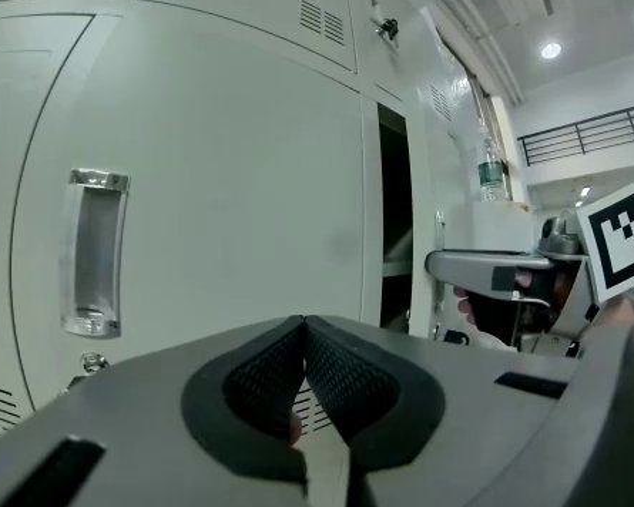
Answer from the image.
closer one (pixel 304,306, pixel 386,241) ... Pixel 304,306
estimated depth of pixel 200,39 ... 10.8 centimeters
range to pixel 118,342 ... 10.6 centimeters
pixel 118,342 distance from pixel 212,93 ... 19.1 centimeters
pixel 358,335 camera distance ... 9.4 centimeters
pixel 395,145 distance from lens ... 24.0 centimeters
